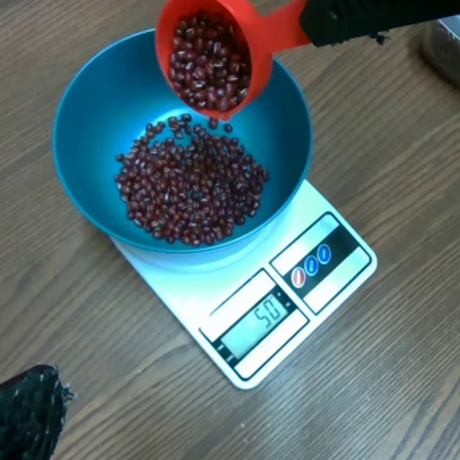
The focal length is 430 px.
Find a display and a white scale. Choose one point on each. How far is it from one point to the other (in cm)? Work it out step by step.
Display: at (267, 315), depth ≈ 32.8 cm
White scale: at (253, 291), depth ≈ 33.0 cm
Offset in the image plane ≈ 2.1 cm
Depth offset = 33.0 − 32.8 = 0.2 cm
Distance = √(offset in the image plane² + depth offset²) = √(2.1² + 0.2²) = 2.1 cm
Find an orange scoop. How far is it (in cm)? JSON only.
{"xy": [270, 33], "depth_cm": 19.7}
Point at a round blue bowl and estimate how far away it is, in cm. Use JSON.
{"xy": [118, 98], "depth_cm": 31.8}
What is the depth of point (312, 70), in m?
0.425
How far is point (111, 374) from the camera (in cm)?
32.2
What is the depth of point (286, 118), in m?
0.319
